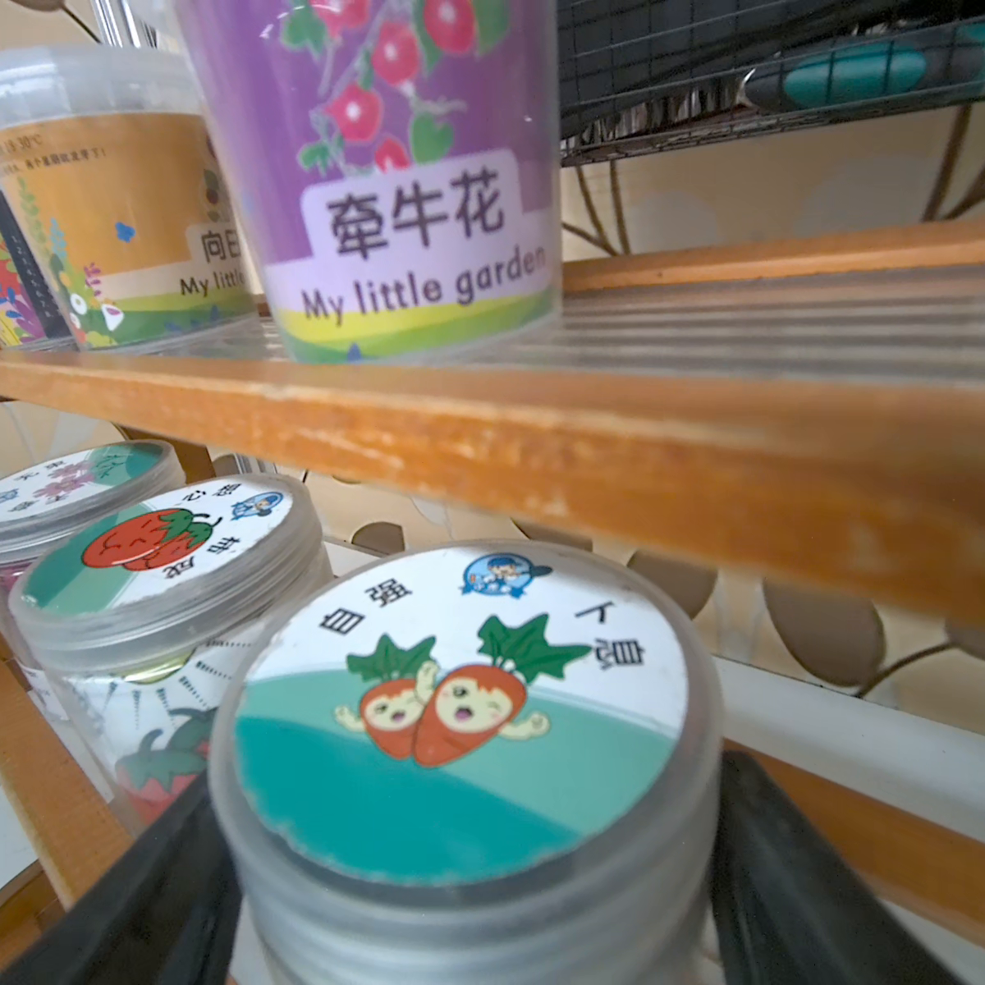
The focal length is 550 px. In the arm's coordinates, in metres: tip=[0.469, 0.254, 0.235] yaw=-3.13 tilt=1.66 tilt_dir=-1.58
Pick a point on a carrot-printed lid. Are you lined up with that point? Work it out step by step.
Carrot-printed lid: pixel (461, 720)
Going straight down, the gripper lands at: (468, 796)
Error right in the picture: about 0.003 m
Error up in the picture: about -0.008 m, ignoring height (the point only appears above the landing spot because of the viewpoint)
Picture right, in the arm's axes = (cos(yaw), sin(yaw)) = (cos(-3.13), sin(-3.13)) = (-1.000, -0.012)
Picture up, in the arm's axes = (-sin(yaw), cos(yaw)) = (0.012, -1.000)
Move = error right * picture right + error up * picture up = 0.003 * (-1.000, -0.012) + (-0.008) * (0.012, -1.000) = (-0.003, 0.008) m
Goal = tip + move = (0.469, 0.254) + (-0.003, 0.008) = (0.466, 0.262) m
Length of the move = sqrt((-0.003)^2 + 0.008^2) = 0.009 m
Lined up (within 0.02 m)? 0.009 < 0.02, so yes
